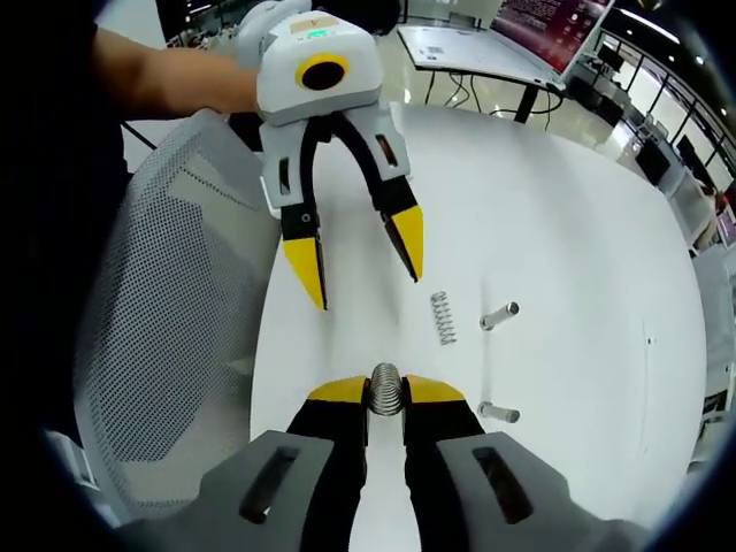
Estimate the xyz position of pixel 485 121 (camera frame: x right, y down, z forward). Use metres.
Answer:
(0.220, -0.309, 0.396)

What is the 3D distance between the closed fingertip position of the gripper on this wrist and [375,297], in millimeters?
124

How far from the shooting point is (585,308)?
233mm

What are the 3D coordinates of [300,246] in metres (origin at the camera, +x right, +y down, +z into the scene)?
(-0.049, -0.016, 0.150)

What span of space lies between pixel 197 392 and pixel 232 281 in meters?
0.145

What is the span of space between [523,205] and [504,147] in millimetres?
141

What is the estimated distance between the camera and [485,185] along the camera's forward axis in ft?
1.022

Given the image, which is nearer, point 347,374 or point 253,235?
point 347,374

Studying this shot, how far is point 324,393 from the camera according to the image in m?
0.089

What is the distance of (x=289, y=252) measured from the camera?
0.150m

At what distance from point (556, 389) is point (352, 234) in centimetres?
29.6

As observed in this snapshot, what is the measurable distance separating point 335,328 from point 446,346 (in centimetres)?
10.9

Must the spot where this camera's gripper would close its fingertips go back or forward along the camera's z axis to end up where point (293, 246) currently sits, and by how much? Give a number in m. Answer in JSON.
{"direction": "forward", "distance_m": 0.024}

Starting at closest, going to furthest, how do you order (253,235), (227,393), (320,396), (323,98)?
(320,396) < (323,98) < (227,393) < (253,235)

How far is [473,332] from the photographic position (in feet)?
0.744

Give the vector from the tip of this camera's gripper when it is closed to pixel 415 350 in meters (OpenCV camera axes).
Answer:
(0.031, 0.012, 0.096)

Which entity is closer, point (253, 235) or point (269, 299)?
point (269, 299)

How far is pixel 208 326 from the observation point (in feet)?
0.741

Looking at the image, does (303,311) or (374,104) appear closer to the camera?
(374,104)

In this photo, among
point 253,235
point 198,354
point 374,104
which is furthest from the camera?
point 253,235

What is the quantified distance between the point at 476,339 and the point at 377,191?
17.1cm

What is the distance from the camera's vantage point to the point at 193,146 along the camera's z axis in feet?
0.555

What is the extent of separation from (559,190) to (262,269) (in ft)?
1.630

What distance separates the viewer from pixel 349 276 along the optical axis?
25.3 centimetres

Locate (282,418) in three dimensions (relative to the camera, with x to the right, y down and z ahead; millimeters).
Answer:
(-92, 140, 192)

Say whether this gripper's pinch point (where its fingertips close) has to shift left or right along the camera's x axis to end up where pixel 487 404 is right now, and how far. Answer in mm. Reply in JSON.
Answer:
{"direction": "right", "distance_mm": 100}

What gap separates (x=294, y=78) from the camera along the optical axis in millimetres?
94
